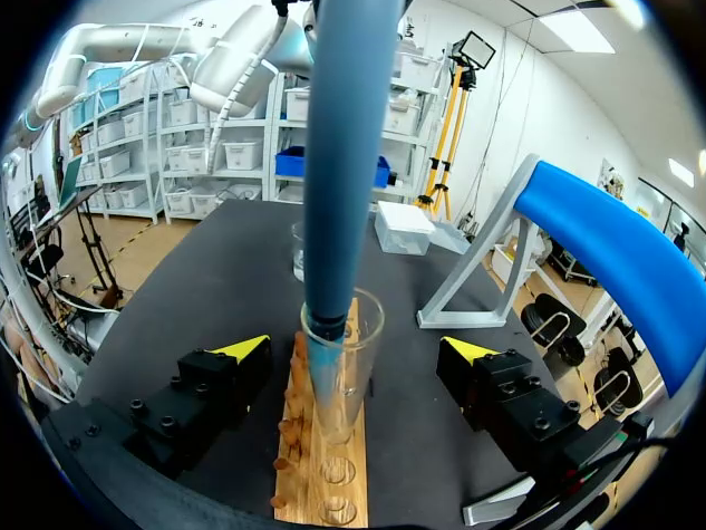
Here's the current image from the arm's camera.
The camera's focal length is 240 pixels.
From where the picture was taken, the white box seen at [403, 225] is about 45.2 cm away.
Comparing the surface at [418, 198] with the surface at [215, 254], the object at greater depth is the surface at [418, 198].
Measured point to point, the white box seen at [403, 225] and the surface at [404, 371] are 28.2 cm apart.
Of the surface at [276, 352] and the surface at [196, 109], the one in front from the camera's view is the surface at [276, 352].
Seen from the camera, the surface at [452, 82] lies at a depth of 123.1 cm.
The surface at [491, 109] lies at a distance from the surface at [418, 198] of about 141.6 cm.
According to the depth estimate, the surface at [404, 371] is 26.5 cm from the camera.
